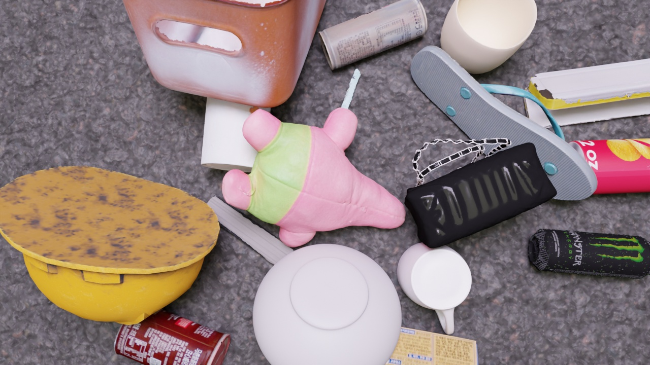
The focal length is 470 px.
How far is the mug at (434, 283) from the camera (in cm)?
56.1
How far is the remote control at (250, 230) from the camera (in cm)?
61.9
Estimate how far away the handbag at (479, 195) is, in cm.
55.4
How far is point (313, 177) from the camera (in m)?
0.521
